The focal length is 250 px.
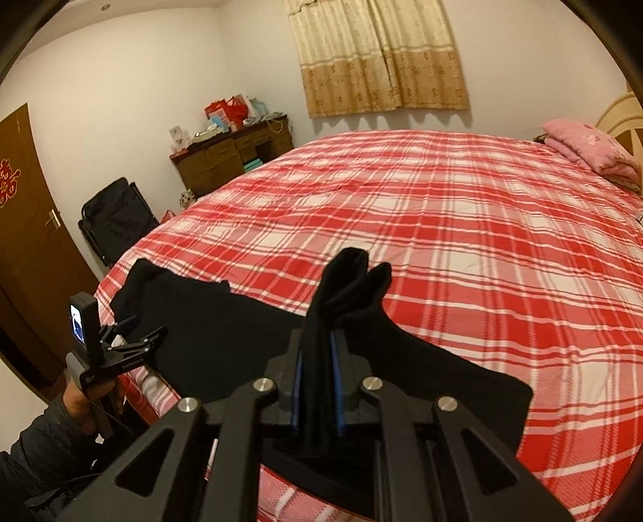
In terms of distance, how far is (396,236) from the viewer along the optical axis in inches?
14.42

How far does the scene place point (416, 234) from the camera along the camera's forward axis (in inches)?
14.06

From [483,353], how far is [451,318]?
5.3 cm

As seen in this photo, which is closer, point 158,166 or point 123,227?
point 123,227

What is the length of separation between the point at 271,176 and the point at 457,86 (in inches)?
73.46

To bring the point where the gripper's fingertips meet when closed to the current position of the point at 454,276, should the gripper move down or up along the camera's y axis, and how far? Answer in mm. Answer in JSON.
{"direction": "up", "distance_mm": 33}

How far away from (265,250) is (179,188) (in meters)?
2.176

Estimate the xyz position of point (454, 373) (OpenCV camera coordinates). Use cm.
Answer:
(12.0, 8.5, 17.3)

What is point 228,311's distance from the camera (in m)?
0.299

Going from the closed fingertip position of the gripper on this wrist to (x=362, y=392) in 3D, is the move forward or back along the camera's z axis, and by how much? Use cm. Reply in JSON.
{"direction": "back", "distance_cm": 5.6}

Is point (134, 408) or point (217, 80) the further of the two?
point (217, 80)

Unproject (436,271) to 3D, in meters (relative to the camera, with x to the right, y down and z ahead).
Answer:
(0.156, -0.003, 0.285)

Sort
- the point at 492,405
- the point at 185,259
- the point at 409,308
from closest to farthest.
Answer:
the point at 492,405 → the point at 409,308 → the point at 185,259

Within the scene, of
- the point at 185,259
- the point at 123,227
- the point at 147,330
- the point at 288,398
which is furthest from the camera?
the point at 123,227

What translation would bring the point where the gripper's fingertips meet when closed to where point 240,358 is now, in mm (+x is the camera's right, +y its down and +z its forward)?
(-79, 55, 117)

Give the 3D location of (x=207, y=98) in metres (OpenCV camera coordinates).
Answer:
(-1.151, -1.915, 1.983)

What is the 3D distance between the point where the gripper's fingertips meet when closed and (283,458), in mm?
121

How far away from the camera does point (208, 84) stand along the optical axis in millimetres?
1928

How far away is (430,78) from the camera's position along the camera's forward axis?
1371mm

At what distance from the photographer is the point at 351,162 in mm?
740

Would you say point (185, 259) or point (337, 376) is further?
point (185, 259)

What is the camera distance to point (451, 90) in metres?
1.354

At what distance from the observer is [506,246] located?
0.282 m

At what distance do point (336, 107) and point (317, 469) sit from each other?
8.387 feet

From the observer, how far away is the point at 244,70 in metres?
2.092

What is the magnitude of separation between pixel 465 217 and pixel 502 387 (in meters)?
0.310

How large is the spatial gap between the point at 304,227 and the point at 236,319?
0.231 metres
